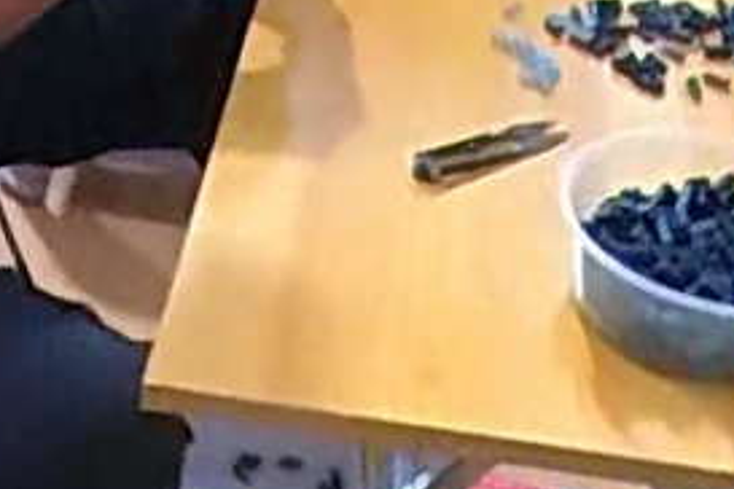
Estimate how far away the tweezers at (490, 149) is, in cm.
90.9
